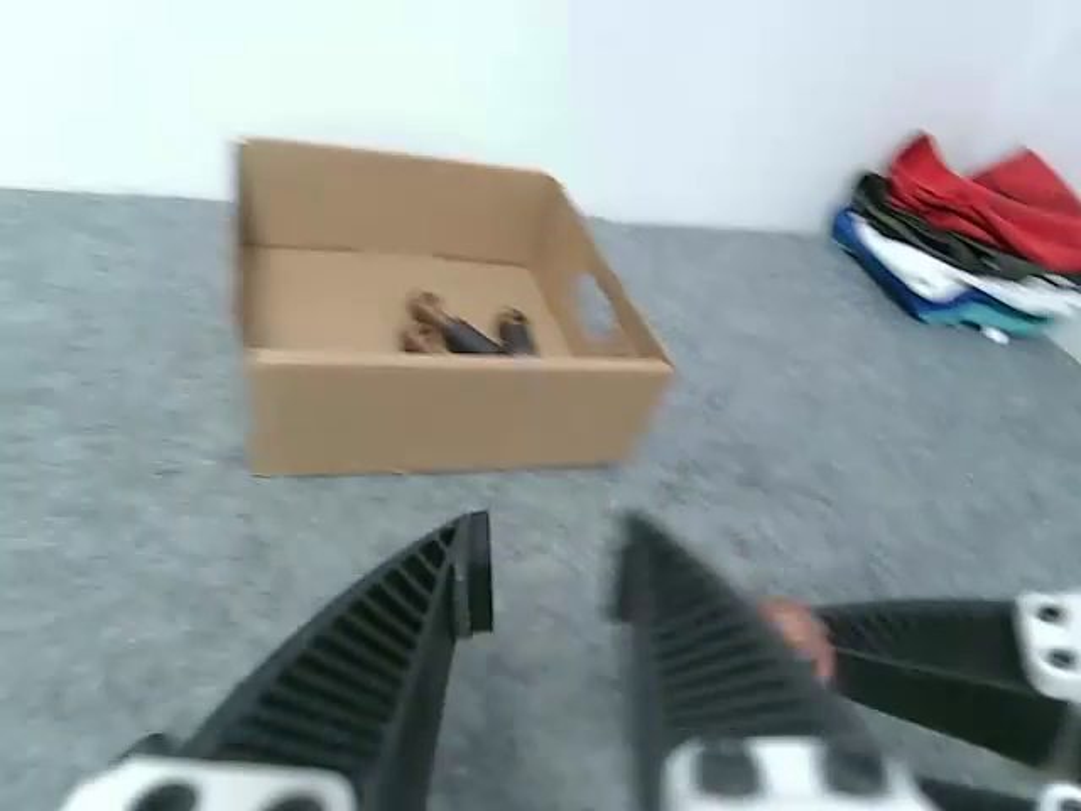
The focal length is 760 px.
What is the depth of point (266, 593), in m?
0.292
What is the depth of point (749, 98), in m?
0.584
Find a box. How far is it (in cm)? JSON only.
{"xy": [347, 232], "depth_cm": 46.3}
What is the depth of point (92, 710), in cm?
24.6
